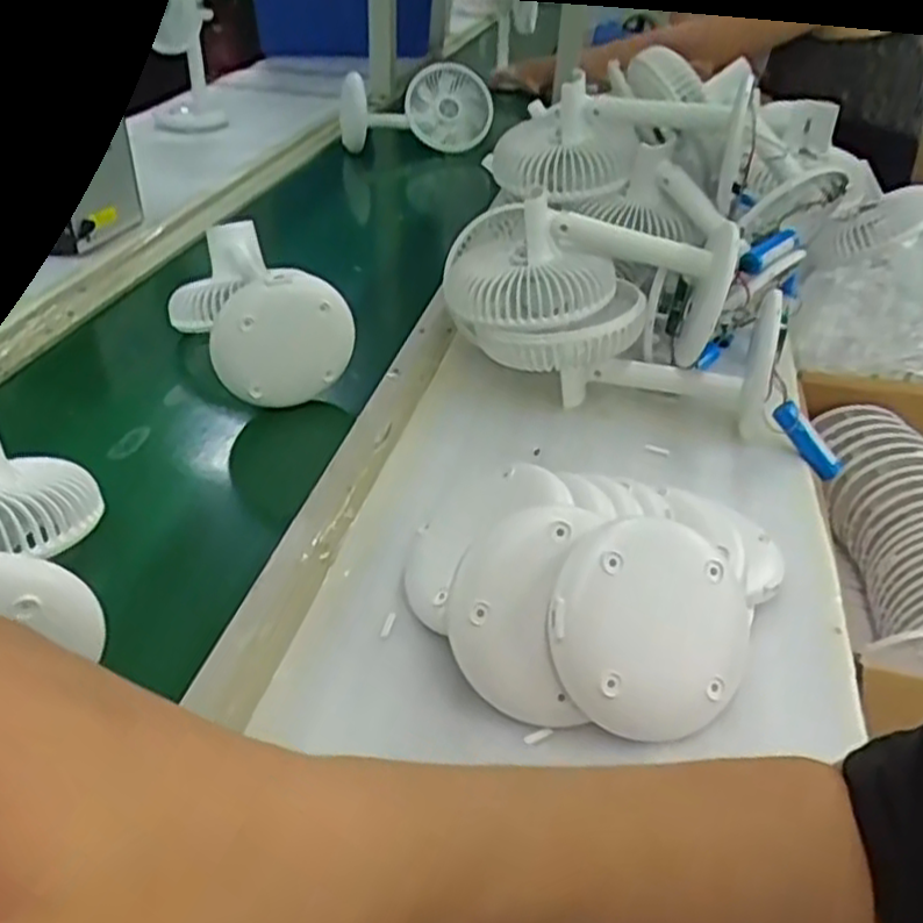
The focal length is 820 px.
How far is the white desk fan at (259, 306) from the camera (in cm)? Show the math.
Opposite edges: (206, 234), (353, 353)
Physical size: about 15.8 cm
Apparent size = sqrt((353 - 206)^2 + (353 - 234)^2) = 189 px
Depth = focal length * physical size / apparent size = 820 * 15.8 / 189 = 68.6 cm
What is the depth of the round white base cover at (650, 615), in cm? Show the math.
Opposite edges: (649, 516), (649, 742)
Physical size: about 11.3 cm
Apparent size = 742 - 516 = 226 px
Depth = focal length * physical size / apparent size = 820 * 11.3 / 226 = 41.0 cm
